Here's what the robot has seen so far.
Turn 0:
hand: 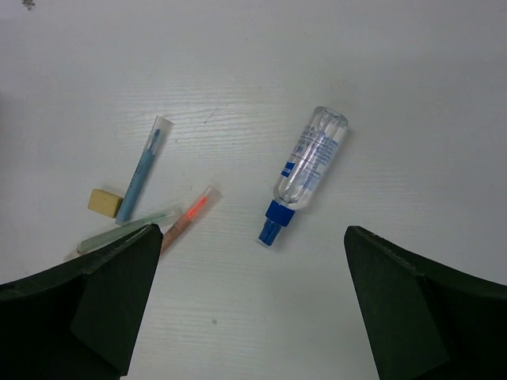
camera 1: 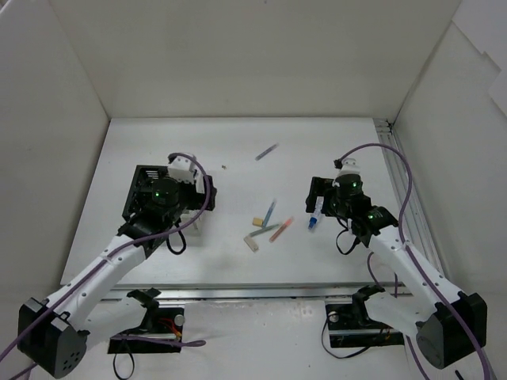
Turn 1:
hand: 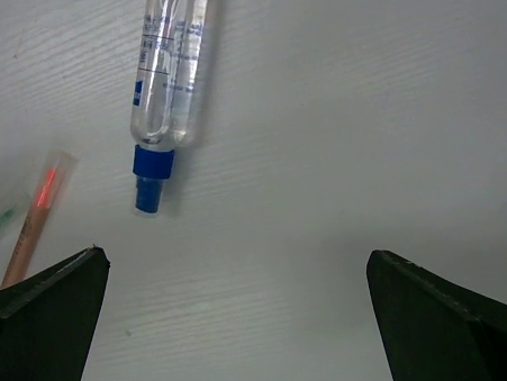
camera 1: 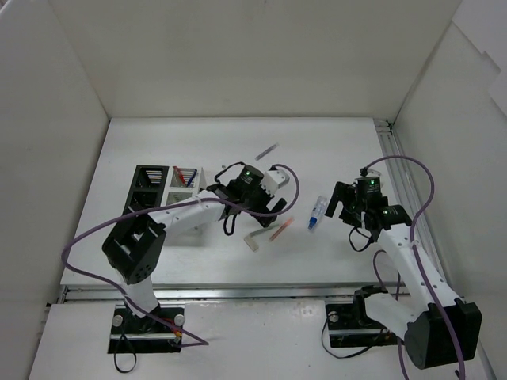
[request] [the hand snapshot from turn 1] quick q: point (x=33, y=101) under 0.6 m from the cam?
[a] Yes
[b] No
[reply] a
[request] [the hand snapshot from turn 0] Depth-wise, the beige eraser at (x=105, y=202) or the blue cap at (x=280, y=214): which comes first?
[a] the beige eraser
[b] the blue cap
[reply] b
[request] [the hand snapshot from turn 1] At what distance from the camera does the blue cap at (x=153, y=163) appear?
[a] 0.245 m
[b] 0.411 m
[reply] a
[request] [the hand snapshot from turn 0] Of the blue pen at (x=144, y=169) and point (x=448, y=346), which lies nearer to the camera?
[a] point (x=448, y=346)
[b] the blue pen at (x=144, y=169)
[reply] a
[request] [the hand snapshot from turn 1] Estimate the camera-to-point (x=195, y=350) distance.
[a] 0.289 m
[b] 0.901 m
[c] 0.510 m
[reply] a
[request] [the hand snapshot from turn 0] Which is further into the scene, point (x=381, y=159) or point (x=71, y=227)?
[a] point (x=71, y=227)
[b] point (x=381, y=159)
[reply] a
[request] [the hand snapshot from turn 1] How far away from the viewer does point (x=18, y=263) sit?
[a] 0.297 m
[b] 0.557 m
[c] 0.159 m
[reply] a
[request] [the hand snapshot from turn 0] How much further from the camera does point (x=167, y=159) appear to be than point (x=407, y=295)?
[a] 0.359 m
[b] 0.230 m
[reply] b
